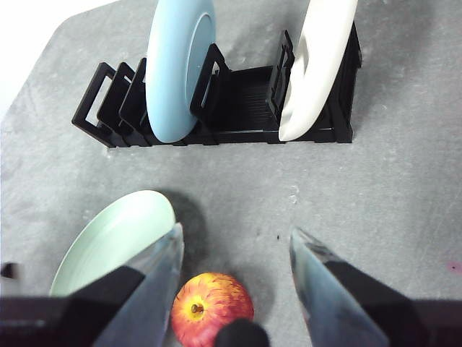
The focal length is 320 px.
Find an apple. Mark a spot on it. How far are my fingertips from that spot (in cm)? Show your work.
Where the fingertips would meet: at (236, 235), depth ≈ 13.4 cm
Apple: at (212, 300), depth ≈ 28.7 cm
Ahead = object depth − fingertip depth = 28.7 − 13.4 = 15.3 cm
Right of the fingertips ≈ -2.1 cm
Down from the fingertips ≈ 8.6 cm
Straight-line distance = √(ahead² + right² + down²) = √(15.3² + (-2.1)² + 8.6²) = 17.7 cm
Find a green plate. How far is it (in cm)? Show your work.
Pixel: (135, 220)
Edges: (55, 277), (167, 198)
Apparent size = √((167 − 55)² + (277 − 198)²) = 137 px
True size ≈ 18.2 cm
Distance = focal length × true size ÷ apparent size = 320 × 18.2 ÷ 137 = 42.5 cm
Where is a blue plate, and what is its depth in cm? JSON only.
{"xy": [182, 37], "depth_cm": 31.7}
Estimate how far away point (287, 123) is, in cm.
30.3
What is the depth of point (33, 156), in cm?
65.6
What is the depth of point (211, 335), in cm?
27.6
